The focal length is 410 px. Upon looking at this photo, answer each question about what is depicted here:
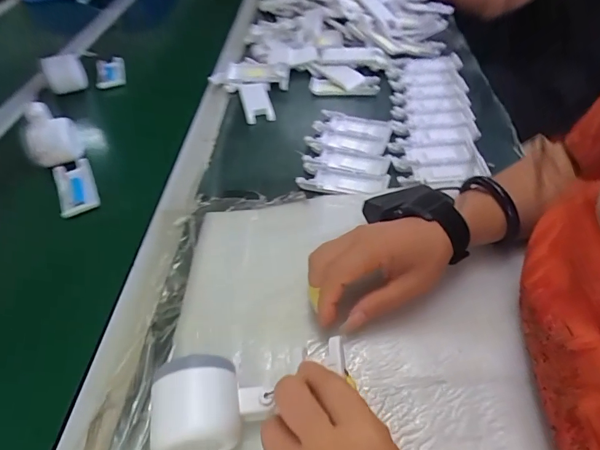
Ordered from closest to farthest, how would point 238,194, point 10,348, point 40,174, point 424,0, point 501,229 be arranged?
point 501,229, point 238,194, point 40,174, point 10,348, point 424,0

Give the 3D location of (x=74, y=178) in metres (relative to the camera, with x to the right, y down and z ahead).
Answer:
(-0.286, -0.059, 0.518)

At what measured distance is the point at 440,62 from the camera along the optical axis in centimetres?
68.3

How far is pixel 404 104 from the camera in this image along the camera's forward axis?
59.0 centimetres

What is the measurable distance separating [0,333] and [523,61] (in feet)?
4.056

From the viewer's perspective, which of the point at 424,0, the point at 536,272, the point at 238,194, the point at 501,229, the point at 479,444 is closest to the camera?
the point at 479,444

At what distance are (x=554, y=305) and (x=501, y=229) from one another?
104 millimetres

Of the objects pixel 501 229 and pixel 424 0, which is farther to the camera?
pixel 424 0

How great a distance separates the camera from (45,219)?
1.955 feet

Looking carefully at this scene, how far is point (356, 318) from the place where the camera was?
0.332 m

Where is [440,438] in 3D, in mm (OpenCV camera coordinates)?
(100, 152, 290)

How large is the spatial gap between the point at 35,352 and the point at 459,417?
681mm

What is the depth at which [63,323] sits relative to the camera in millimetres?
682

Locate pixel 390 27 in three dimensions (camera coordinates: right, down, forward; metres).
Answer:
(0.166, -0.361, 0.748)

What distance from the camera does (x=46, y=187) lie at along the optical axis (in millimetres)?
565

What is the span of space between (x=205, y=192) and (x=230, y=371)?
257 mm

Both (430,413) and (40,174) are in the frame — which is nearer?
(430,413)

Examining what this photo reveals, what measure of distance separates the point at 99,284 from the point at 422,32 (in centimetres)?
72.4

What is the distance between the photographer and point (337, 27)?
2.386 ft

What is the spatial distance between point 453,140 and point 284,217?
0.255 m

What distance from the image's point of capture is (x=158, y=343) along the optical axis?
352mm

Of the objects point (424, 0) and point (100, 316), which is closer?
point (100, 316)

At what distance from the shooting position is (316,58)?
67.4 cm
